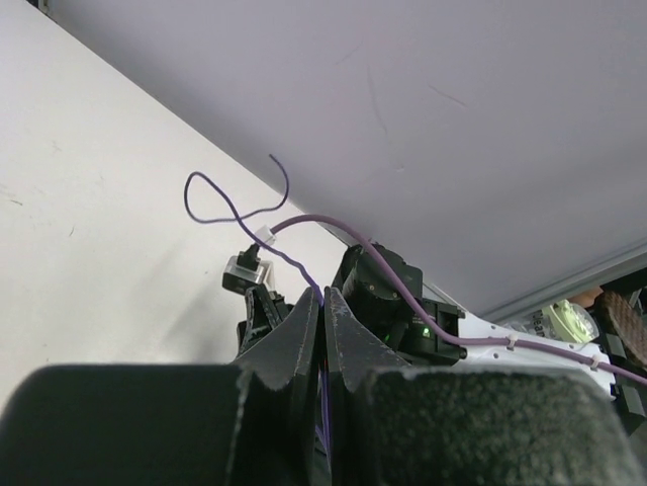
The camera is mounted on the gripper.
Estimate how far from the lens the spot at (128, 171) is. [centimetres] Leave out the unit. 58.6
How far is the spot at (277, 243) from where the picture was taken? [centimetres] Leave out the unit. 67.1
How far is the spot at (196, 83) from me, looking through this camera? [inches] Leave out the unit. 28.2
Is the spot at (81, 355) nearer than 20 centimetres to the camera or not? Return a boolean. False
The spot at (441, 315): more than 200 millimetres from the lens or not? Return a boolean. True
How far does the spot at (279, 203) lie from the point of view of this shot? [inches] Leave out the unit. 28.6
